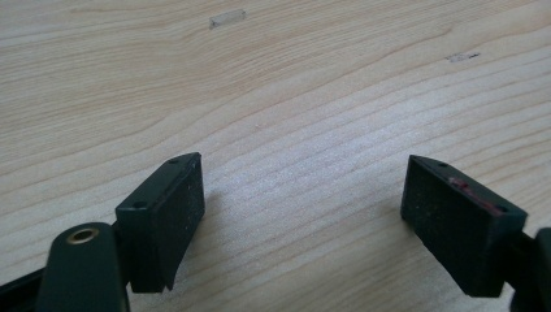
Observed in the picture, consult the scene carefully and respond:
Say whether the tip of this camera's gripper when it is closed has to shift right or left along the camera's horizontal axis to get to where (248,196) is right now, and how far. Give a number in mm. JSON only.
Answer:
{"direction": "left", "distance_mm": 21}

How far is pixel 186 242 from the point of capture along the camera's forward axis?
79 millimetres

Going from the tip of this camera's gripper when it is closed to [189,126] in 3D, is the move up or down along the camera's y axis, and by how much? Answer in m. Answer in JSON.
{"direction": "up", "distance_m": 0.019}

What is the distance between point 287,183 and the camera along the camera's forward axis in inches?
4.43

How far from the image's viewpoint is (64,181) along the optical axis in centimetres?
11.3

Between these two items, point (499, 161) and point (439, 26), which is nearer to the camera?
point (499, 161)

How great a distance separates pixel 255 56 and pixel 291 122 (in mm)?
45

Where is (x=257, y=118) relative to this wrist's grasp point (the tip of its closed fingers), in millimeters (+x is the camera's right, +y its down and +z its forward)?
(-18, -23, 14)

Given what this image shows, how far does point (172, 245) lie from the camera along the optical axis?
0.229 feet

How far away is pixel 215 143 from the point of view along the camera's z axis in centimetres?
12.1

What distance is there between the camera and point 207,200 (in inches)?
4.31

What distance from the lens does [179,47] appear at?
0.485 feet

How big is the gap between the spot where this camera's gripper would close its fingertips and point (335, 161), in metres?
0.016

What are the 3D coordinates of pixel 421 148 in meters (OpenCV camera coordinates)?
(0.063, -0.003, 0.119)

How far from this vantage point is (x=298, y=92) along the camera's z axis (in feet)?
0.437

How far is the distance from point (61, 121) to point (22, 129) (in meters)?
0.016

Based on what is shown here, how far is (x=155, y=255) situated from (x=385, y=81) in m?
0.124

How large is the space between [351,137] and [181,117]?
0.076m

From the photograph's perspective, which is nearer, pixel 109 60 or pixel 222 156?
pixel 222 156

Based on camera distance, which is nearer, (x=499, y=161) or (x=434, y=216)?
(x=434, y=216)

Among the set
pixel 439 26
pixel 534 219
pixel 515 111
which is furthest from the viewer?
pixel 439 26

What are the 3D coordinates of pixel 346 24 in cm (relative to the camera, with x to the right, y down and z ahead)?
(4.0, -7.3, 15.6)

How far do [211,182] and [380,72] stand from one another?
98 mm

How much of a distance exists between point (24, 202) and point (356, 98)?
146 millimetres

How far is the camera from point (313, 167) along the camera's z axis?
116 mm

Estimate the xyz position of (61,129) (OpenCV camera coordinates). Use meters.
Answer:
(-0.095, -0.012, 0.125)

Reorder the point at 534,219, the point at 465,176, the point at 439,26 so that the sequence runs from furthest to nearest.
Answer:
the point at 439,26 > the point at 534,219 > the point at 465,176
